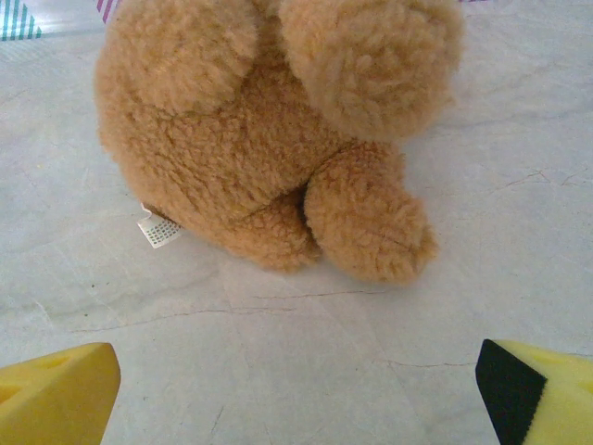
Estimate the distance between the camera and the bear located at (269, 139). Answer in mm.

144 mm

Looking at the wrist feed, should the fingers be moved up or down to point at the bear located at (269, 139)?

Up

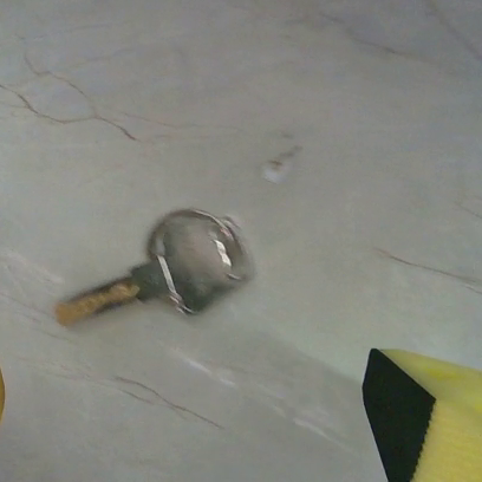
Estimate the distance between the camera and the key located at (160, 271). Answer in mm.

123 mm

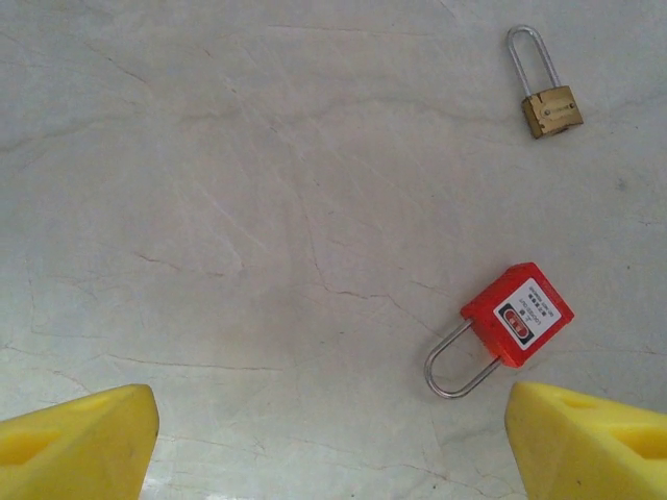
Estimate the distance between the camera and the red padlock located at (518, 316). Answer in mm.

217 mm

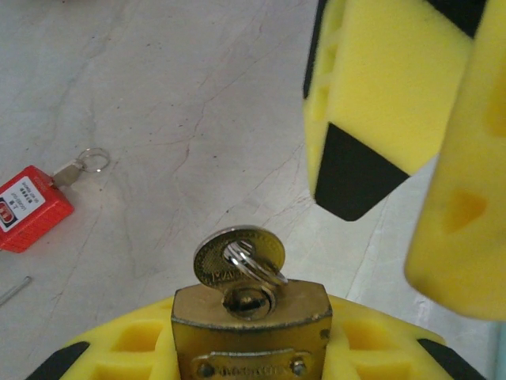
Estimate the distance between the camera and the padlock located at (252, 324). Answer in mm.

58 mm

